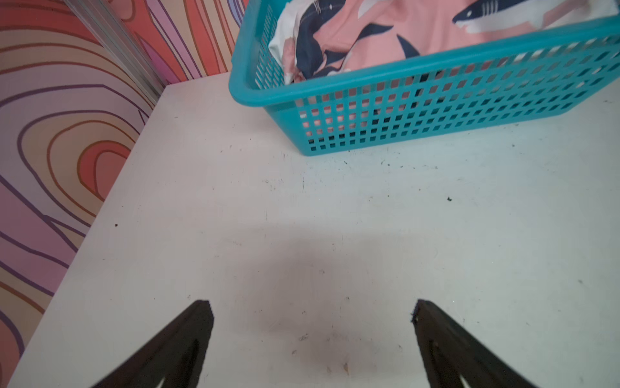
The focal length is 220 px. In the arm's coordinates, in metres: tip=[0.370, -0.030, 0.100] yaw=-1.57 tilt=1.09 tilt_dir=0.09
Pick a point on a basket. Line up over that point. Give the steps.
Basket: pixel (435, 101)
Where the gripper would land: (331, 330)
Offset right in the image ≈ 0.108 m
Offset up in the image ≈ 0.157 m
Image right, in the arm's axes = (cos(yaw), sin(yaw)) = (cos(-1.57), sin(-1.57)) = (0.001, -1.000)
Image up, in the arm's axes = (-sin(yaw), cos(yaw)) = (1.000, 0.001)
Move = offset right × image right + offset up × image up = 0.108 × (0.001, -1.000) + 0.157 × (1.000, 0.001) = (0.157, -0.108) m
New position = tip + move = (0.370, -0.030) + (0.157, -0.108) = (0.527, -0.138) m
Distance to move = √(0.157² + (-0.108)²) = 0.191 m
Lined up already (within 0.02 m)? 0.191 ≥ 0.02, so no
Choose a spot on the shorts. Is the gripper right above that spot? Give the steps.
Shorts: pixel (368, 37)
Where the gripper would land: (331, 330)
Offset right in the image ≈ 0.053 m
Offset up in the image ≈ 0.191 m
Image right, in the arm's axes = (cos(yaw), sin(yaw)) = (cos(-1.57), sin(-1.57)) = (0.001, -1.000)
Image up, in the arm's axes = (-sin(yaw), cos(yaw)) = (1.000, 0.001)
Move = offset right × image right + offset up × image up = 0.053 × (0.001, -1.000) + 0.191 × (1.000, 0.001) = (0.191, -0.053) m
New position = tip + move = (0.370, -0.030) + (0.191, -0.053) = (0.561, -0.083) m
Distance to move = √(0.191² + (-0.053)²) = 0.198 m
Lined up (within 0.02 m)? 0.198 ≥ 0.02, so no
